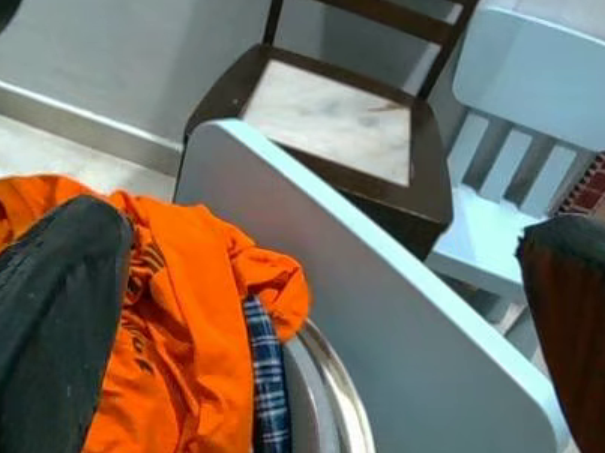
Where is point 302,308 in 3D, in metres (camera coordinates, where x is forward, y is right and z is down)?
(0.442, -0.001, 0.059)

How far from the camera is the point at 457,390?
1.381 ft

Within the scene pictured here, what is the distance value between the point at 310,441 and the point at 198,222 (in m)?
0.173

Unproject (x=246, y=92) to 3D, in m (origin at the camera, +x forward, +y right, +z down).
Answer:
(0.997, -0.092, -0.221)

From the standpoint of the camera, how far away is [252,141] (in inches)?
20.16

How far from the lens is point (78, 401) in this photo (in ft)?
0.264

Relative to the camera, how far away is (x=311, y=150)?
928 mm

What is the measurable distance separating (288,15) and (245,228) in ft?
2.624

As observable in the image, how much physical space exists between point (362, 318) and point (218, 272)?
11.7cm

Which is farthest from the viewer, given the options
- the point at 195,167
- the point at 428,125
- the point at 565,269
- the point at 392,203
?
the point at 428,125

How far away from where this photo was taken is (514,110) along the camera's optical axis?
1.188 meters

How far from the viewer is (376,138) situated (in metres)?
1.012

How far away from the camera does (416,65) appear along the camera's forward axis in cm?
121.4

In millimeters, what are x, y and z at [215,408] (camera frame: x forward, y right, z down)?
(380, -55, 114)

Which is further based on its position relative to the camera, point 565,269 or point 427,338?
point 427,338

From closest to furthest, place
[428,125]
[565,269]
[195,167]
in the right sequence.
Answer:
[565,269], [195,167], [428,125]

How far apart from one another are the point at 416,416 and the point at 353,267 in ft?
0.383

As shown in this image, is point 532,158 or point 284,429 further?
point 532,158

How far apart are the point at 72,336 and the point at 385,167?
89.6 cm

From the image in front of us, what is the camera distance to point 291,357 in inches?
16.60

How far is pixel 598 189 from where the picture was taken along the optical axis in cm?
128.9

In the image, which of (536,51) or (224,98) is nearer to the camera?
(224,98)

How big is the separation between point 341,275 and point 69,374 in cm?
39.3
